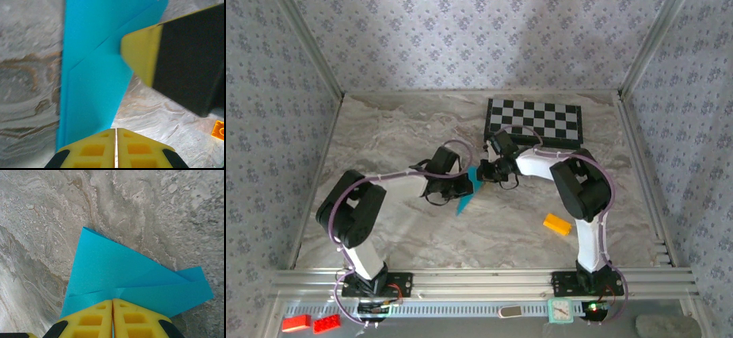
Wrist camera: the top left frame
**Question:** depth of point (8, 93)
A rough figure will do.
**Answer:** about 7 cm

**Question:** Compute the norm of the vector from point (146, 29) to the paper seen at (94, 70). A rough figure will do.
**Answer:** about 4 cm

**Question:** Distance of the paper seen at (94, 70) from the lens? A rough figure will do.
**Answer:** about 10 cm

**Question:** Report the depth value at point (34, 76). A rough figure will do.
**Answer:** about 8 cm

